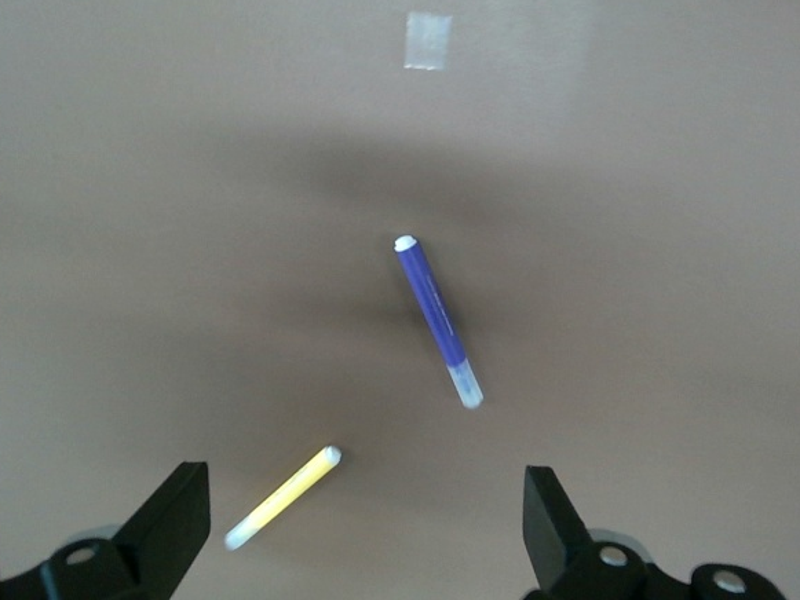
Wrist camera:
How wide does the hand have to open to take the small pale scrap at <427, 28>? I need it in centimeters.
Side to side, the width of the small pale scrap at <427, 28> is about 2.3 cm.
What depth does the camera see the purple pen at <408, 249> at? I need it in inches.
In camera coordinates, the purple pen at <408, 249> has a depth of 13.7 in.
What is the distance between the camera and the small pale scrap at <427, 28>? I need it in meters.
The distance from the camera to the small pale scrap at <427, 28> is 0.308 m.
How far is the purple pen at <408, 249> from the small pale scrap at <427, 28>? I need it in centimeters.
The vector from the purple pen at <408, 249> to the small pale scrap at <427, 28> has a length of 13.3 cm.
